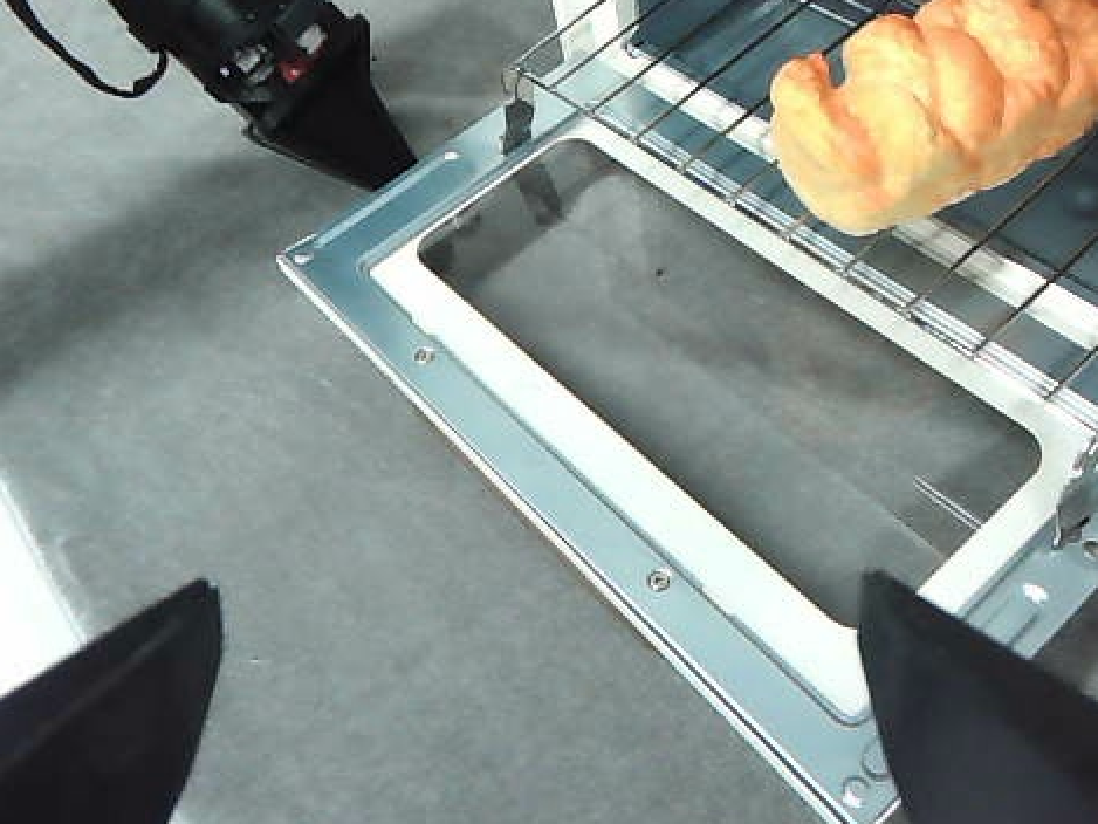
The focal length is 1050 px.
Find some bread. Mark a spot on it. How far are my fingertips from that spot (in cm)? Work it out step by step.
Where the fingertips would meet: pixel (546, 610), depth ≈ 12.3 cm
Bread: pixel (970, 90), depth ≈ 30.1 cm
Ahead = object depth - fingertip depth = 30.1 - 12.3 = 17.8 cm
Right of the fingertips ≈ 12.2 cm
Down from the fingertips ≈ -10.6 cm
Distance = sqrt(ahead^2 + right^2 + down^2) = sqrt(17.8^2 + 12.2^2 + (-10.6)^2) = 24.0 cm
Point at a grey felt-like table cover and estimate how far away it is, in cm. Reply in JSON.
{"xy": [443, 736], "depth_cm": 33.9}
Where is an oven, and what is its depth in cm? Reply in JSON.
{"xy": [745, 406], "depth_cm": 39.4}
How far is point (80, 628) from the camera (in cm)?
38.2
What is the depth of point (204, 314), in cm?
46.7
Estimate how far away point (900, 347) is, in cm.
39.4
